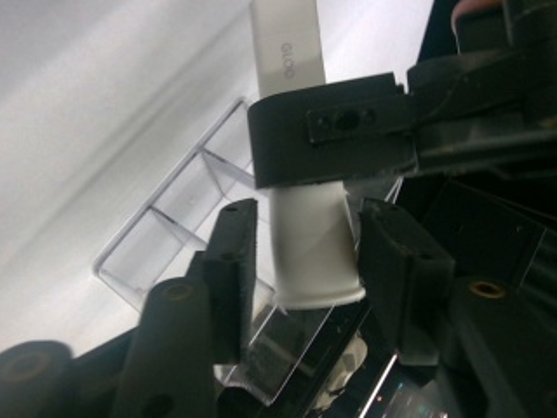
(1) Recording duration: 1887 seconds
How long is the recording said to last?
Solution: 1887 seconds
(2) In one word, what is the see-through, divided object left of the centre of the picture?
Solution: Box
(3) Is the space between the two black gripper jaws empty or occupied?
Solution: It is occupied by a white object.
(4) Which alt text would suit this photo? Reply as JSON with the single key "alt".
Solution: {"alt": "A white tube-like object between black gripper jaws, above a clear box with compartments"}
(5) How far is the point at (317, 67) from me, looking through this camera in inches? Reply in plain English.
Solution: Somewhere near 3.9 inches.
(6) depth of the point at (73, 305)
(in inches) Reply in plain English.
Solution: Roughly 7.5 inches from the viewpoint.
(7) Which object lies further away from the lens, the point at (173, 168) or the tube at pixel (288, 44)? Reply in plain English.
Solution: the point at (173, 168)
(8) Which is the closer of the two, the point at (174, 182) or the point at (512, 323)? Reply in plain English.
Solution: That would be the point at (512, 323).
